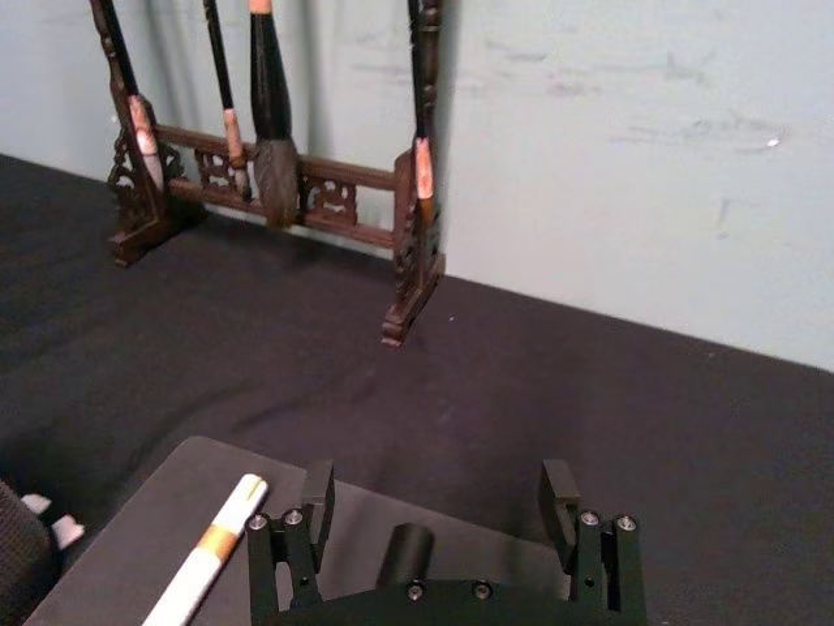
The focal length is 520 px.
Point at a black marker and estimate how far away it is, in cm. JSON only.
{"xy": [408, 554], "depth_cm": 22.9}
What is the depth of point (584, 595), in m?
0.116
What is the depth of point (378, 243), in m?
0.373
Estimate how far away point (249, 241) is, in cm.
46.9
